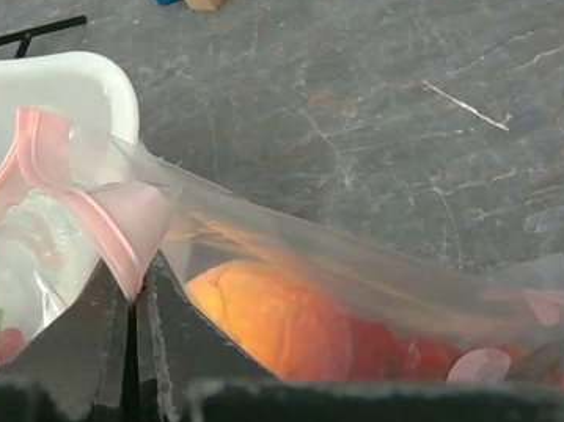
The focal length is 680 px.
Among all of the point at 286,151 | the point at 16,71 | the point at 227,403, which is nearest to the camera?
the point at 227,403

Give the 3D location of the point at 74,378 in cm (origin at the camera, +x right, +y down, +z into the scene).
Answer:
(-2.4, 2.0, 7.6)

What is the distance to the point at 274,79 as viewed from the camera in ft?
1.79

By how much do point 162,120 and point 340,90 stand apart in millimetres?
151

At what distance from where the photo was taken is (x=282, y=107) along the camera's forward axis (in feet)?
1.73

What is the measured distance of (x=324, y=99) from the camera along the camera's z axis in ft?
1.70

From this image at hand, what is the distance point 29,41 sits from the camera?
0.65m

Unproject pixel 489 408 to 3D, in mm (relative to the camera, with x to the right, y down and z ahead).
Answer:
(10, 10, 37)

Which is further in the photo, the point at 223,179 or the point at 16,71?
the point at 223,179

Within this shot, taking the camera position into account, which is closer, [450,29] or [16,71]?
[16,71]

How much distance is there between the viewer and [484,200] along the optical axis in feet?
1.44

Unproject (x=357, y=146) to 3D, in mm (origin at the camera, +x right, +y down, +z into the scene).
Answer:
(49, -45, 488)

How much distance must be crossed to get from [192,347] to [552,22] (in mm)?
459

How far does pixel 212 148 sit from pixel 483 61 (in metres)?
0.20

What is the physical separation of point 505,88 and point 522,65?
21 mm

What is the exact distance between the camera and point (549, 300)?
393mm

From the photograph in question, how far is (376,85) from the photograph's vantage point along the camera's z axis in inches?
20.02

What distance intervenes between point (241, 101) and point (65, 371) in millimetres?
478

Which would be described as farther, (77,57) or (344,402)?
(77,57)

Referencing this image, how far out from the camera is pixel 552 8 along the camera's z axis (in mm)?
491

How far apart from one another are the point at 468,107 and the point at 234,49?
202 mm

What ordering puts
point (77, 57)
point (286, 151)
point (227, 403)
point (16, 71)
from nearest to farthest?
1. point (227, 403)
2. point (77, 57)
3. point (16, 71)
4. point (286, 151)

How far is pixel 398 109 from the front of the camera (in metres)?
0.49
